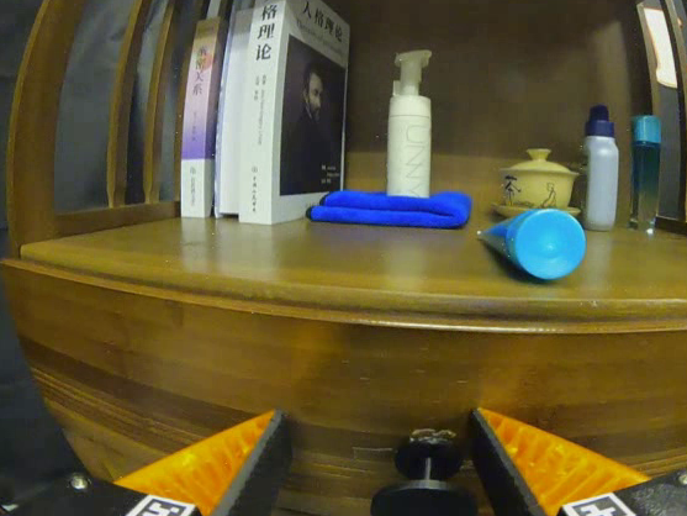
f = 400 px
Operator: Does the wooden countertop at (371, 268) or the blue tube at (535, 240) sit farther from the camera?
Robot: The wooden countertop
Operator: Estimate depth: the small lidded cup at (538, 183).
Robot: 0.331 m
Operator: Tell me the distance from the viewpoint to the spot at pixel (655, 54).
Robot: 0.324 m
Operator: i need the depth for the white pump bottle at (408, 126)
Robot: 0.370 m
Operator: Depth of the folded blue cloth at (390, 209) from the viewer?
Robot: 0.349 m
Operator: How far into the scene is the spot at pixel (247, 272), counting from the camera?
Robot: 0.172 m
